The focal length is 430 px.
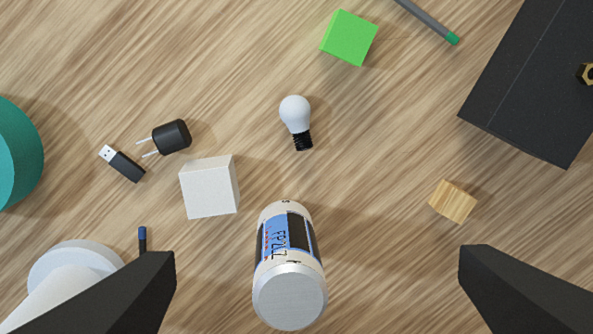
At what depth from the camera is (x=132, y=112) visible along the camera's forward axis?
0.388m

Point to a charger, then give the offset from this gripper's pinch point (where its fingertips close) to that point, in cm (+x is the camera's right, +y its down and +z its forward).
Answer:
(170, 137), offset (-11.4, -5.3, 24.7)

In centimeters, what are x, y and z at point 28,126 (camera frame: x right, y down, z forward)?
(-23.3, -3.5, 37.7)

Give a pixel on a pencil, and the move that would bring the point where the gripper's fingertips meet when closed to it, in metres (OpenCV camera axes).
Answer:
[429, 20], offset (0.108, -0.154, 0.250)

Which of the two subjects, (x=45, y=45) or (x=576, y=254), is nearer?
(x=45, y=45)

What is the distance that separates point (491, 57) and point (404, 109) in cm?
8.8

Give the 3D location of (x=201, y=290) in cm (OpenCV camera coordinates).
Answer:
(-9.6, 12.5, 44.0)

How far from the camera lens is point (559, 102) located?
0.346m

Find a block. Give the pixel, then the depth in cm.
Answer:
(209, 186), 36.7 cm

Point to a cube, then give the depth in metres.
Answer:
(451, 201), 0.399 metres

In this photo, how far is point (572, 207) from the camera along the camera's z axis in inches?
17.25

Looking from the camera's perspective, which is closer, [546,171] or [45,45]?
[45,45]

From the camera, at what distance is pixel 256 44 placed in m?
0.378

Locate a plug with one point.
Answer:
[122,163]

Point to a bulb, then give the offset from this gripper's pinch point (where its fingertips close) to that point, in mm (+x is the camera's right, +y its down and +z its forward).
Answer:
(297, 120), offset (-5, -68, 248)

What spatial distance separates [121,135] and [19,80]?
95 millimetres

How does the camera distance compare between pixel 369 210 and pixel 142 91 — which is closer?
pixel 142 91

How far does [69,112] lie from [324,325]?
1.063 ft

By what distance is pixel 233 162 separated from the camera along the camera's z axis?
40.5 centimetres

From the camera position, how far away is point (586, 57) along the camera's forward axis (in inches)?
13.31

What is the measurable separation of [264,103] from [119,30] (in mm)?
137

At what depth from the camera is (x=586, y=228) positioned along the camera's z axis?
1.462 ft

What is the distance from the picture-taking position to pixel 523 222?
44.0cm
